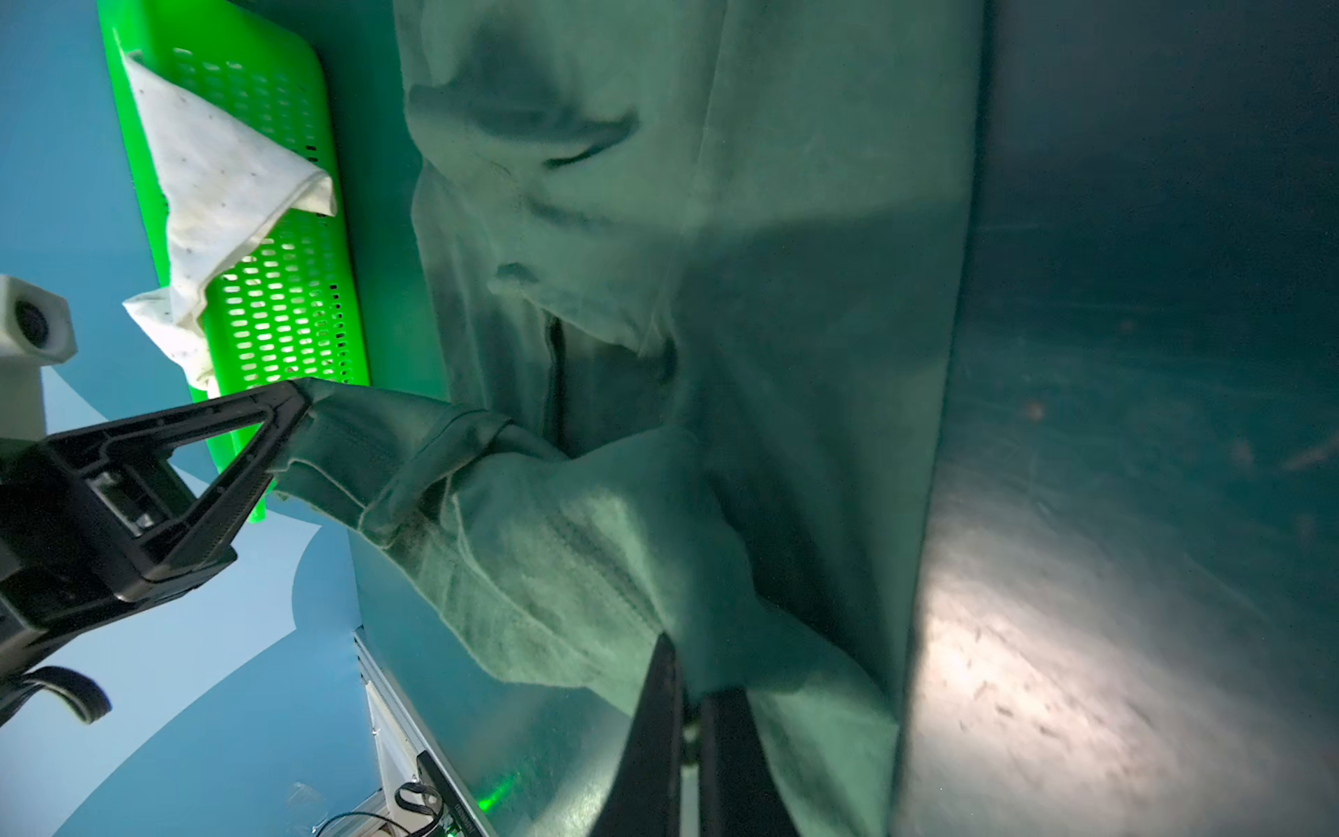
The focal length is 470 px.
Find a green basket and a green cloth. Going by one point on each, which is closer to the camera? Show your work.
Green basket: at (281, 321), depth ≈ 33.8 cm
Green cloth: at (476, 521), depth ≈ 15.3 cm
Comparison: 15.3 < 33.8
Closer to the camera: green cloth
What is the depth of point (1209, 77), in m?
0.08
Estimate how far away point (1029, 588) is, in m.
0.12
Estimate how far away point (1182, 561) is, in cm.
9.9
